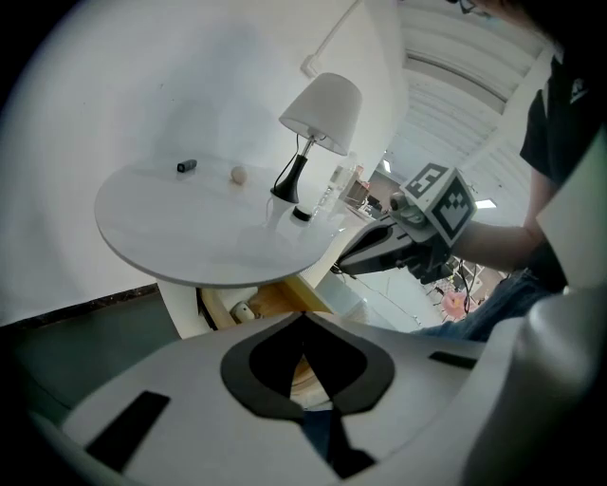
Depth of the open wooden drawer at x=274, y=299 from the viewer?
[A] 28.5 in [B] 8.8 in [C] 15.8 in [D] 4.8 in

C

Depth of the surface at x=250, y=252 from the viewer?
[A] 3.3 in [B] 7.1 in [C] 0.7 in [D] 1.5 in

B

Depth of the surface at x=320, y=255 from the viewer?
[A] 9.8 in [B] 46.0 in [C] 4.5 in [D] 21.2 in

A

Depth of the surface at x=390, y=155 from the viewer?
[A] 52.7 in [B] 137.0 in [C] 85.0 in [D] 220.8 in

B

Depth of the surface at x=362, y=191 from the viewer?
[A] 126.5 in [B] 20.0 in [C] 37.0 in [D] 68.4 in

D

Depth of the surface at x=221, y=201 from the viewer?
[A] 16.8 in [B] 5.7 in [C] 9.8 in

C

